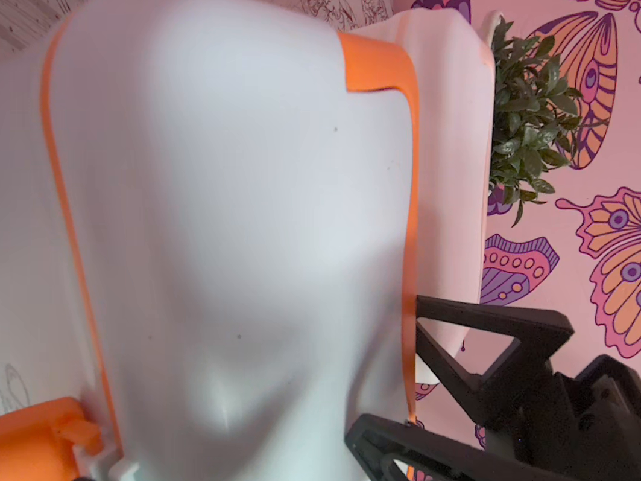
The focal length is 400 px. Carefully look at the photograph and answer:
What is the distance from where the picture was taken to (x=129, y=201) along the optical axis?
0.072m

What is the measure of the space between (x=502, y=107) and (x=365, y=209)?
31.9 cm

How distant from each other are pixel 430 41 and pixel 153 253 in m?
0.211

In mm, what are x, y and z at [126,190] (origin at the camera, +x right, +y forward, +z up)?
(-36, 71, 9)

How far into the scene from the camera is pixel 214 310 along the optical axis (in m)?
0.081

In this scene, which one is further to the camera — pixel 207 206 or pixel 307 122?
pixel 307 122

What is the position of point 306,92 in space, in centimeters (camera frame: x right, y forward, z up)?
(-0.4, 10.1, 3.3)

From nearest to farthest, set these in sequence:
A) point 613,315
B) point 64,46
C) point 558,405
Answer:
point 64,46 → point 558,405 → point 613,315

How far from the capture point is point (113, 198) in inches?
2.84

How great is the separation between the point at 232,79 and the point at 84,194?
3.6 cm

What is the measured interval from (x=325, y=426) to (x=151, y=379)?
67 millimetres

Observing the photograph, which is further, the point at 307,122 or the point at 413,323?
the point at 413,323

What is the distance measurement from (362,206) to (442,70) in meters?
0.138

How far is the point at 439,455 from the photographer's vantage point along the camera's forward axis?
0.426ft

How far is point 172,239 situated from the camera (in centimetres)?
7.4

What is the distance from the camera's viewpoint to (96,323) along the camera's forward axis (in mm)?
79

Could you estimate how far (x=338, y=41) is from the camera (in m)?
0.114

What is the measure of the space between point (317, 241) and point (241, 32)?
0.165 ft

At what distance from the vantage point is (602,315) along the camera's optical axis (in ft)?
1.844

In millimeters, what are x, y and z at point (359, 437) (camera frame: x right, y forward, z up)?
(13, 140, -64)

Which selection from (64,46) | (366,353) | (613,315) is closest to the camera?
(64,46)

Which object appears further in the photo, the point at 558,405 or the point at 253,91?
the point at 558,405

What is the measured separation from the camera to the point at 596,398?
18.5 cm
